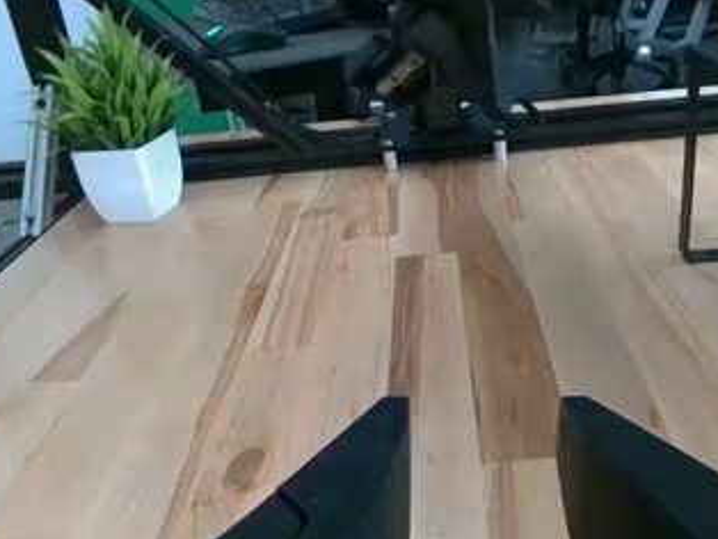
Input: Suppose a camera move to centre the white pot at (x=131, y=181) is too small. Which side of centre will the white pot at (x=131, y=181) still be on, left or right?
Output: Left.
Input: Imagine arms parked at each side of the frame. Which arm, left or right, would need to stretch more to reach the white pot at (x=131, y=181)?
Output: Right.
